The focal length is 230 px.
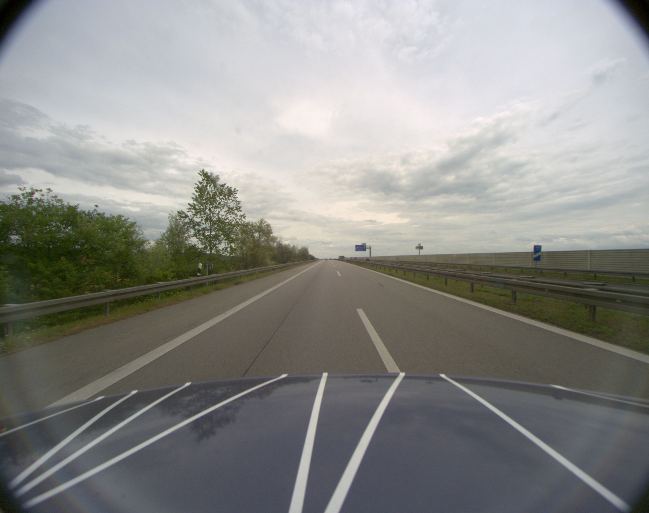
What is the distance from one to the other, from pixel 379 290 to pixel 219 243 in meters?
15.6

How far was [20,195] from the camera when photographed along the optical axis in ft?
27.1

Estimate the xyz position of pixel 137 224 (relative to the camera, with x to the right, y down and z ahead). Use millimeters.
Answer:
(-11292, -2080, 13632)

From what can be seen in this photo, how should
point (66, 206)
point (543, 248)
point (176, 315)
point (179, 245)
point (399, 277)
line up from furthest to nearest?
point (543, 248) → point (179, 245) → point (399, 277) → point (66, 206) → point (176, 315)

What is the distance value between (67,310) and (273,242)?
25.3 meters

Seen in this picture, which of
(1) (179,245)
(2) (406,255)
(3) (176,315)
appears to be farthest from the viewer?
(2) (406,255)

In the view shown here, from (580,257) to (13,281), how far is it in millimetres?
31691

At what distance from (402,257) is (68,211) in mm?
62678

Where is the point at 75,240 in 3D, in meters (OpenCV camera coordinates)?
(-8.15, -0.61, 7.42)

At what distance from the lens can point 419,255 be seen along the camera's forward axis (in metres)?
50.9

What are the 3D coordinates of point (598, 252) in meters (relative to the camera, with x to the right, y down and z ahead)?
(20.40, -0.48, 17.05)

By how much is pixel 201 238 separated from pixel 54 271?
12855 millimetres

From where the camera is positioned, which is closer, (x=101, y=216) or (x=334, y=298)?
(x=334, y=298)

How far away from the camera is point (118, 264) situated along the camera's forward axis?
9633 mm

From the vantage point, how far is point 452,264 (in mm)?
37379

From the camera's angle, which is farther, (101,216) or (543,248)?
(543,248)

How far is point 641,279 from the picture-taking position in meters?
14.3

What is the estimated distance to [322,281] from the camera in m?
15.2

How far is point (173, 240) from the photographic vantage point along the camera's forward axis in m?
19.9

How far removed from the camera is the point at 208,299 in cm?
962

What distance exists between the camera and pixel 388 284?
1236 cm

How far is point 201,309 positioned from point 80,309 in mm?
2865
